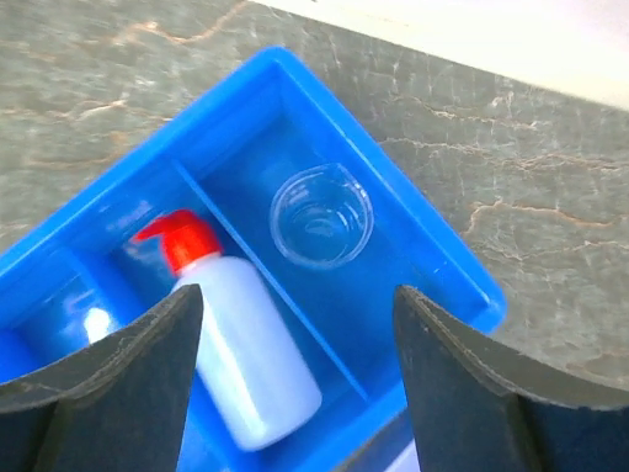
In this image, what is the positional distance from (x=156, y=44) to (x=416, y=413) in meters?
0.34

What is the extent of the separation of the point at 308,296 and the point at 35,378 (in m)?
0.26

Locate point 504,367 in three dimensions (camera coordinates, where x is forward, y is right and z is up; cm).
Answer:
(8.4, 3.3, -2.3)

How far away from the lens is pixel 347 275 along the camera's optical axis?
337 millimetres

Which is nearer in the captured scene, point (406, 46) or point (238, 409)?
point (238, 409)

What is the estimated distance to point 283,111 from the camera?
13.42 inches

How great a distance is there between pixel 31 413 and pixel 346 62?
0.35 m

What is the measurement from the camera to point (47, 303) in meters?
0.32

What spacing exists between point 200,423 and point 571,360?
251 mm

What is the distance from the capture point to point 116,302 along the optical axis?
28.6 cm

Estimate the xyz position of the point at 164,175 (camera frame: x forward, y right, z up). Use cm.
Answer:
(29.0, -9.1, 3.7)

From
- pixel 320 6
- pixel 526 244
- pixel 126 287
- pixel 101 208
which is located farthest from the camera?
pixel 320 6

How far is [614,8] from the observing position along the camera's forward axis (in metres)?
0.30

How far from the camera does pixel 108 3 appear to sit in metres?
0.37

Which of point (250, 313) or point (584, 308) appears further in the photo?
point (584, 308)

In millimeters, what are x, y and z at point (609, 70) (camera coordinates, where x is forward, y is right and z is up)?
(361, 221, 123)

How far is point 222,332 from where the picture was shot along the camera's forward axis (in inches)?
10.87

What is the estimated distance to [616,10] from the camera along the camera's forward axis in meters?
0.31

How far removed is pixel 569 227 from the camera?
346mm

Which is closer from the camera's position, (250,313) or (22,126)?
(250,313)

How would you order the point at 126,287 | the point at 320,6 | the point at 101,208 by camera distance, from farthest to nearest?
the point at 320,6, the point at 126,287, the point at 101,208

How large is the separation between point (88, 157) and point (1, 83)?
3.65 inches

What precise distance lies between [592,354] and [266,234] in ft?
0.79
